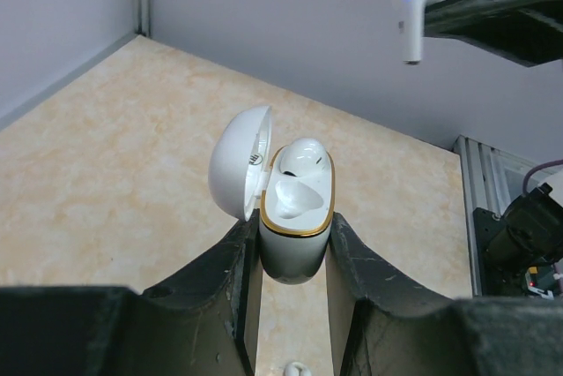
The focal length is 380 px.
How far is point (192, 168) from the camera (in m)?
0.57
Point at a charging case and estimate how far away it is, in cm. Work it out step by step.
Location: (248, 184)
Opposite edges: (231, 122), (324, 250)
Apparent span = sqrt((324 - 231)^2 + (250 - 122)^2) = 158 px
Real span ≈ 5.1 cm
Depth = focal length * real span / apparent span = 380 * 5.1 / 158 = 12.3 cm
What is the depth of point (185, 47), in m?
0.85
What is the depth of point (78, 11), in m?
0.65
